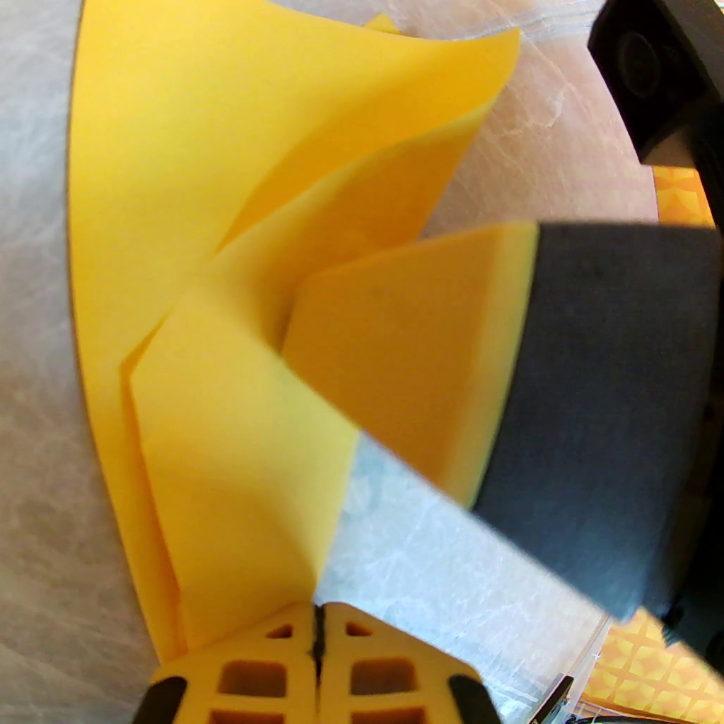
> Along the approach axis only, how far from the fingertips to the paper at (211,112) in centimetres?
1.6 centimetres
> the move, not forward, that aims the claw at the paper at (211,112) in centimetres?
left by 0.8 centimetres, up by 9.0 centimetres
